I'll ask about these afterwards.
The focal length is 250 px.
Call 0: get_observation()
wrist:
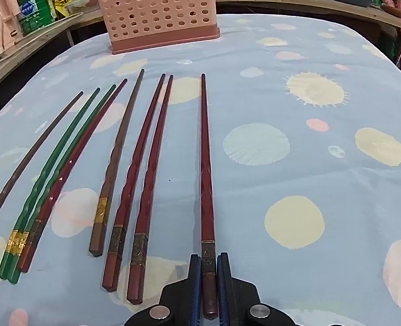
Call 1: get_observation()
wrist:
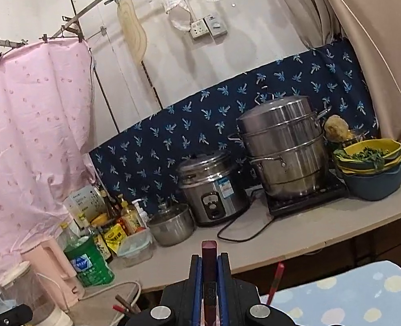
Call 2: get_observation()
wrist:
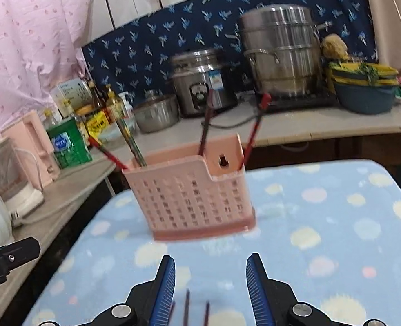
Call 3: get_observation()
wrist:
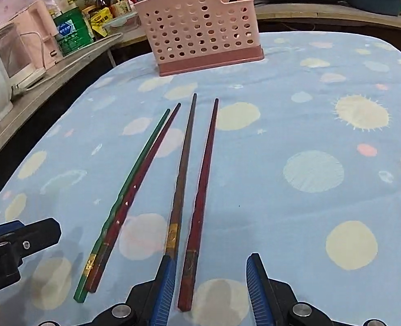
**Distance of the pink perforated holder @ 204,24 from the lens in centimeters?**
35.8cm

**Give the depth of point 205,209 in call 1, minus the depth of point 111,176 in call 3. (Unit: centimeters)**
69.8cm

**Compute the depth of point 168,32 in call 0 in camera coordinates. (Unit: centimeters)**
36.9cm

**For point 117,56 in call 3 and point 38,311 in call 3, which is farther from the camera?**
point 117,56 in call 3

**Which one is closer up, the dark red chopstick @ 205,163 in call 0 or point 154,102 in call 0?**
the dark red chopstick @ 205,163 in call 0

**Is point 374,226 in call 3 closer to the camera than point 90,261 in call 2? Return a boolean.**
true

